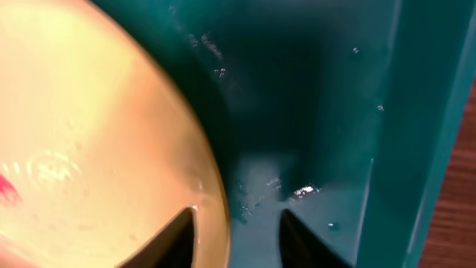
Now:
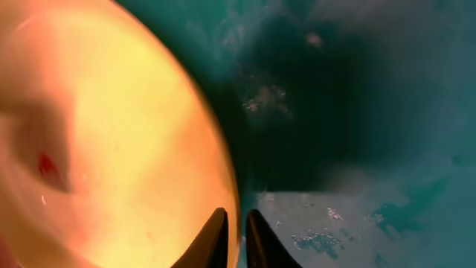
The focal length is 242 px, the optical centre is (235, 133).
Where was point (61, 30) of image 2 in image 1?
out of view
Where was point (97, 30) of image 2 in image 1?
out of view
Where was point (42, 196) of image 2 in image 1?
out of view
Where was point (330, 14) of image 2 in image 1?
out of view
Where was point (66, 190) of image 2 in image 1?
out of view
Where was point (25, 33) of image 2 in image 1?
out of view
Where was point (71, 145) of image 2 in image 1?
out of view
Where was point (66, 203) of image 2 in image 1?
out of view
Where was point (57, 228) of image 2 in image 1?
out of view
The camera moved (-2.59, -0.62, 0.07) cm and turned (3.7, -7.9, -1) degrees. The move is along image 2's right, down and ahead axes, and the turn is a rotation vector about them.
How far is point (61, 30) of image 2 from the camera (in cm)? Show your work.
In image 1: out of view, so can't triangulate
Depth by eye ≈ 10.9 cm
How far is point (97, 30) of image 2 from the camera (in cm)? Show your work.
In image 1: out of view, so can't triangulate
Depth by eye ≈ 10.5 cm
